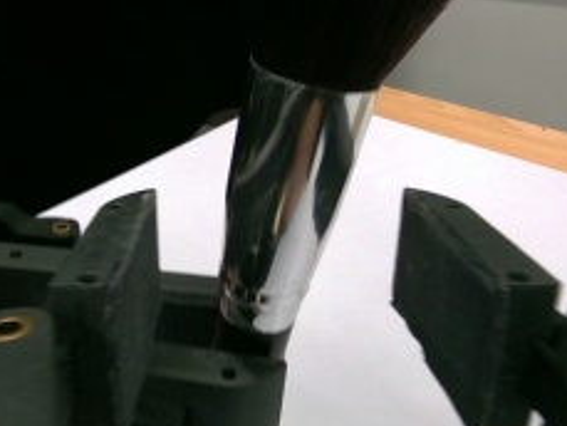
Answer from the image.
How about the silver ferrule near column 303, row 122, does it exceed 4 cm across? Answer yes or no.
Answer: no
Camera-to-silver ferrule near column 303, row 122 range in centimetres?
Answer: 8
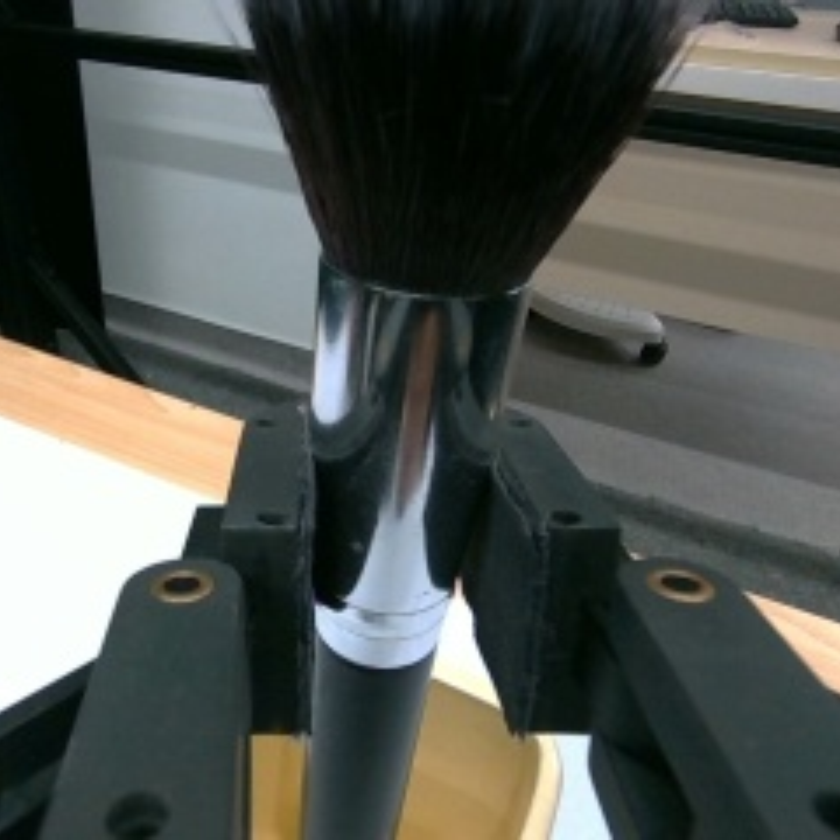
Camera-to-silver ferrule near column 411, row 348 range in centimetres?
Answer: 8
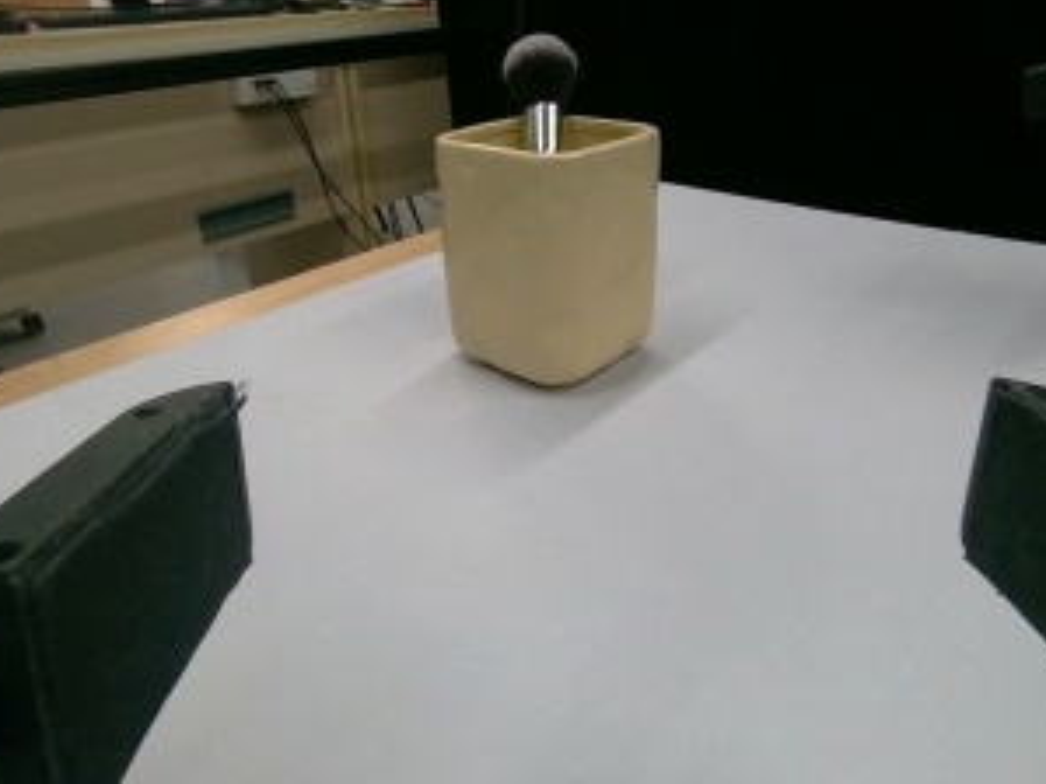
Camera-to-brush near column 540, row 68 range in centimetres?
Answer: 36
